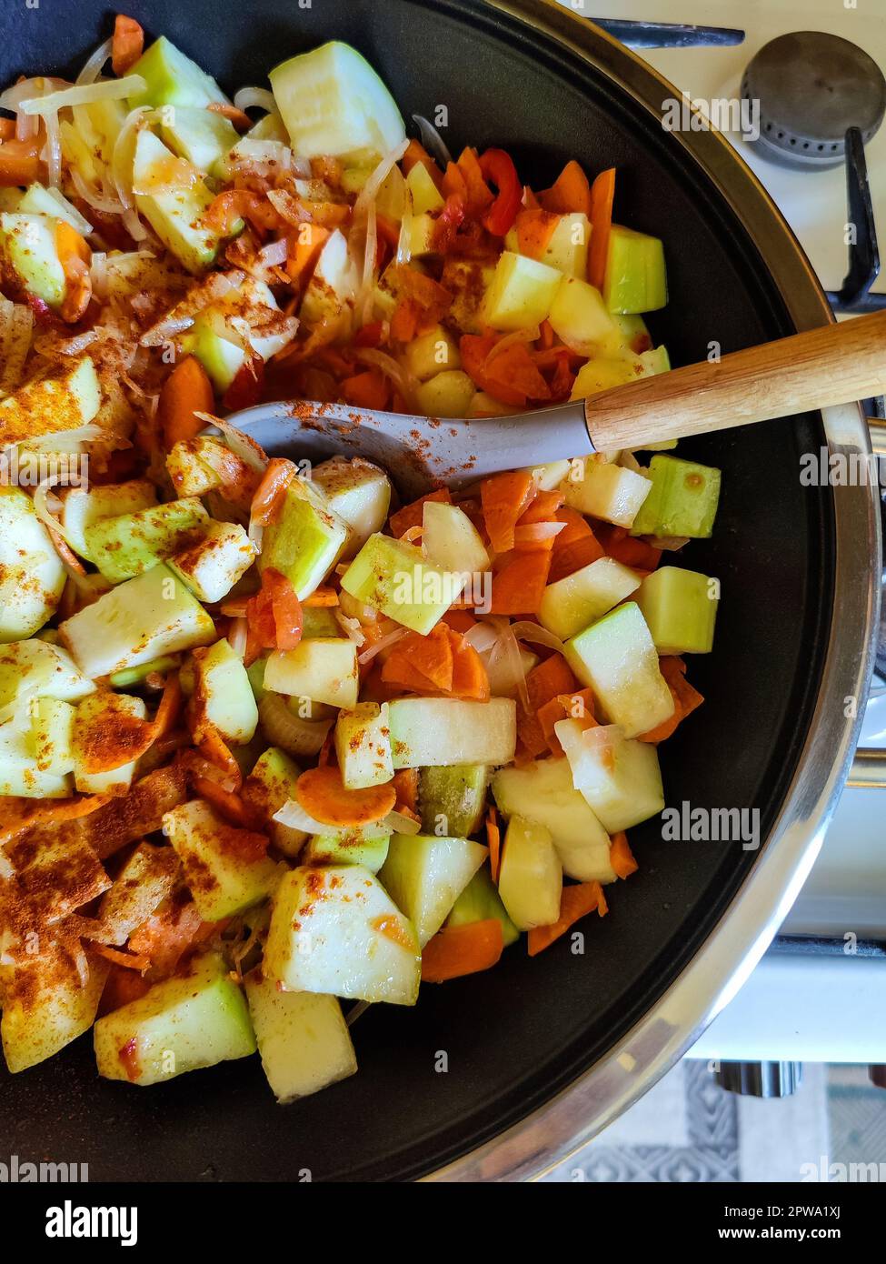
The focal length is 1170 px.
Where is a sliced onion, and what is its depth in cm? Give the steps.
Location: (86, 95)
Edge pixels: (20, 107), (145, 84)
Apparent size = √((145 − 20)² + (107 − 84)²) = 127 px
Real size ≈ 3.4 cm
Distance = focal length × real size ÷ apparent size = 1170 × 3.4 ÷ 127 = 31.3 cm
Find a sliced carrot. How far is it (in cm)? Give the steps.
Location: (601, 225)
Edge pixels: (597, 287), (610, 167)
Apparent size = √((610 − 597)² + (287 − 167)²) = 121 px
Real size ≈ 3.2 cm
Distance = focal length × real size ÷ apparent size = 1170 × 3.2 ÷ 121 = 30.9 cm
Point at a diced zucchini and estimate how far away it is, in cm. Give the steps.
Location: (176, 1027)
Edge pixels: (96, 1062), (243, 998)
Apparent size = √((243 − 96)² + (1062 − 998)²) = 160 px
Real size ≈ 3.7 cm
Distance = focal length × real size ÷ apparent size = 1170 × 3.7 ÷ 160 = 27.1 cm
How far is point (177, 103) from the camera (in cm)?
31.2
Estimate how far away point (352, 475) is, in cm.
29.7
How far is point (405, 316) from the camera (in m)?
0.315
